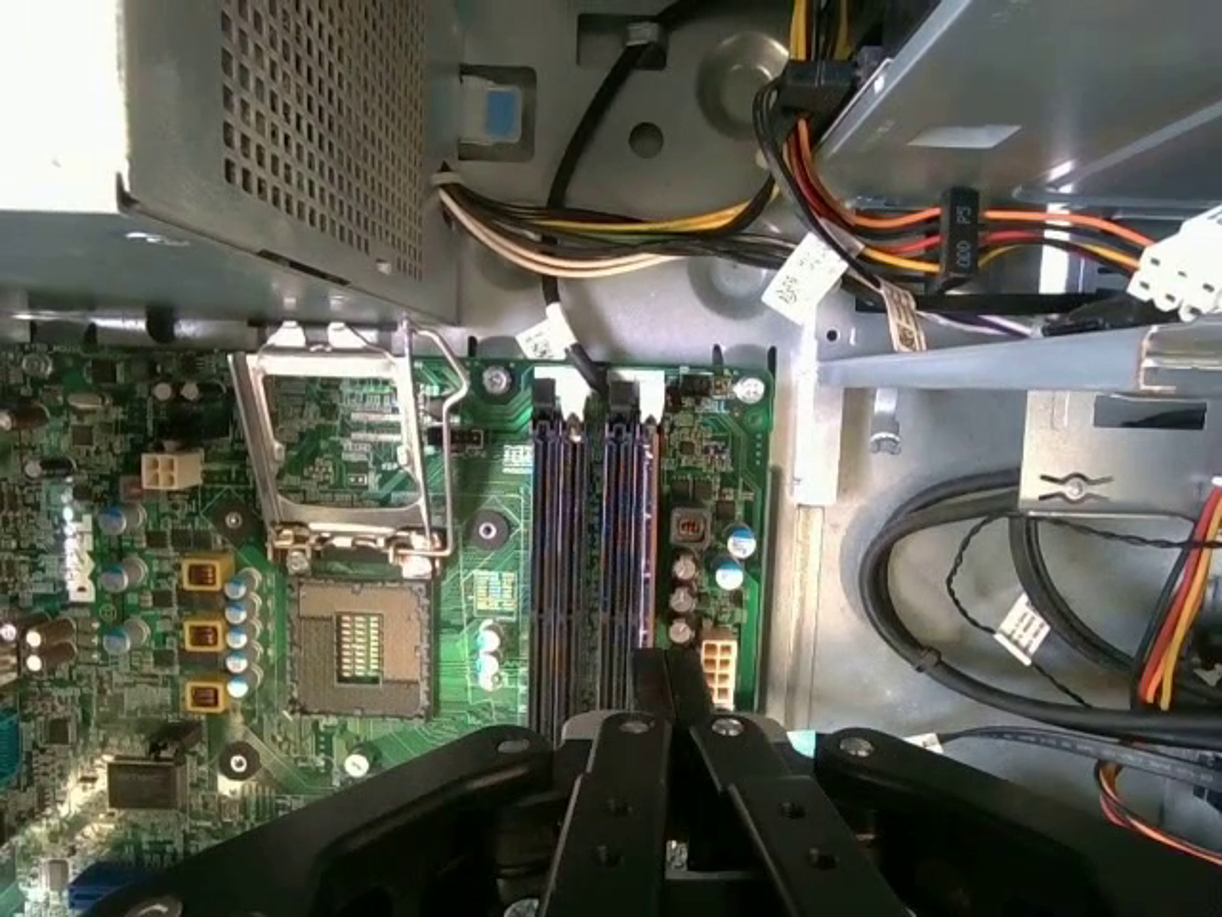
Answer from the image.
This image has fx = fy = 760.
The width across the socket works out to 40mm.
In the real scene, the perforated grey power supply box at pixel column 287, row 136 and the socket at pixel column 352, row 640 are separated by 156mm, point to point.
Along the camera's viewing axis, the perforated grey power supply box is 107mm out.
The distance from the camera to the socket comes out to 224mm.
